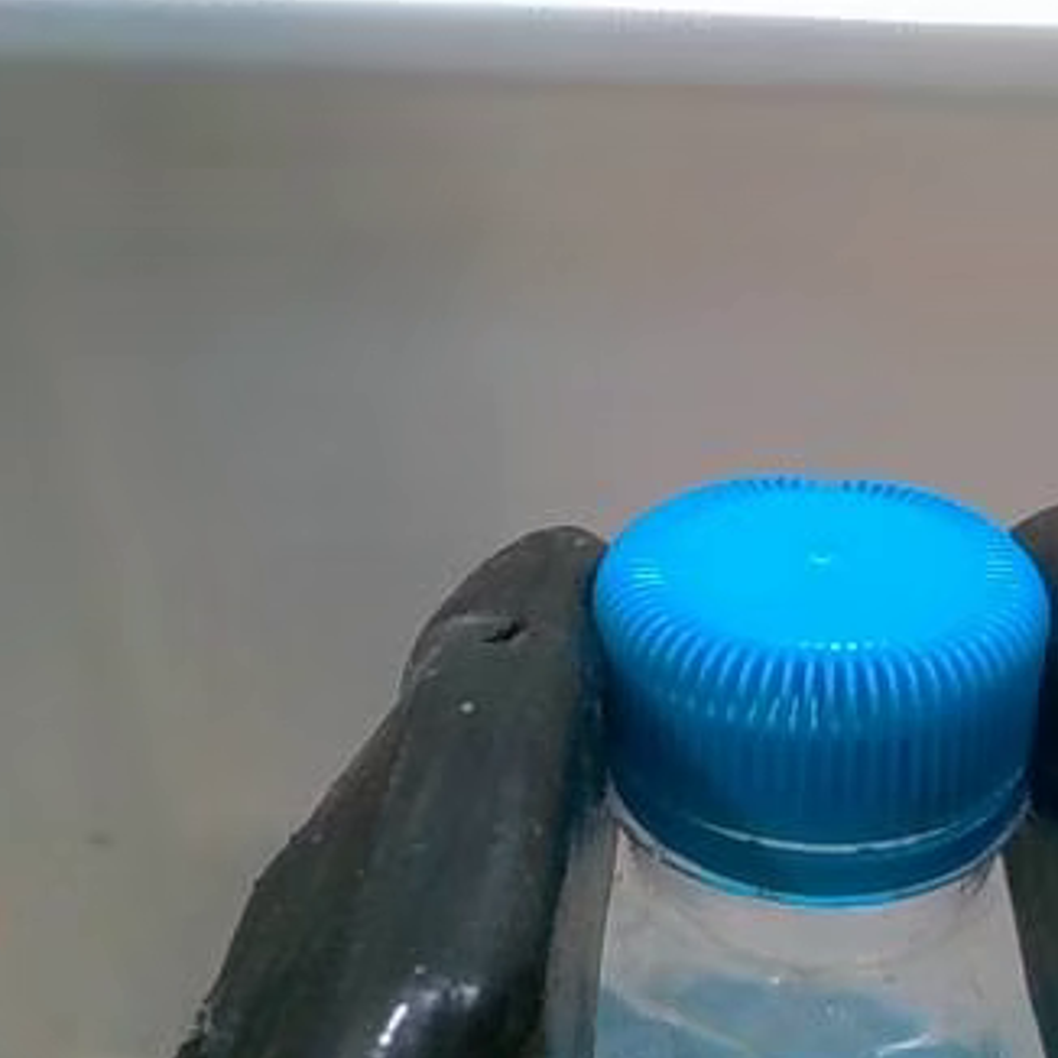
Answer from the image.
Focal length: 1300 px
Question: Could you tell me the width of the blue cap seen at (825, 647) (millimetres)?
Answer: 26 millimetres wide.

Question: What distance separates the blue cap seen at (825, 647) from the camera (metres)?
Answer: About 0.076 metres from the camera.

